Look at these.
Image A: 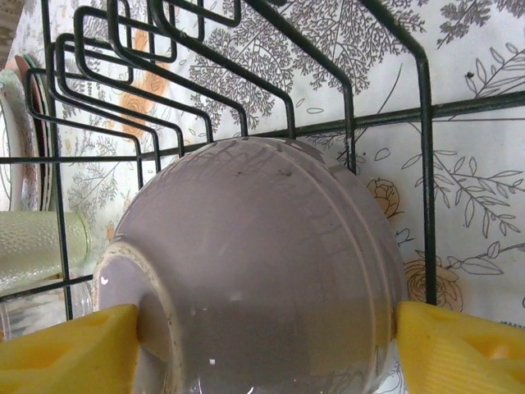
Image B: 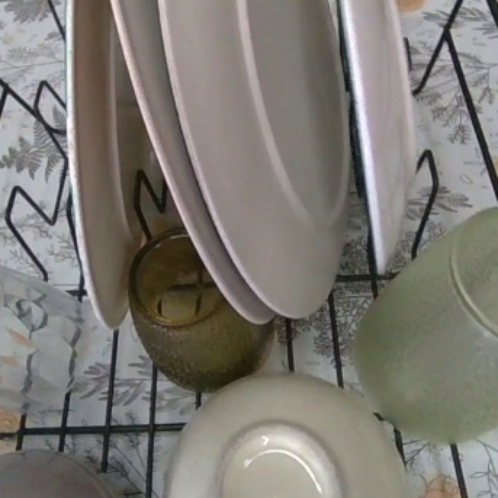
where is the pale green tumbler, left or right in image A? Left.
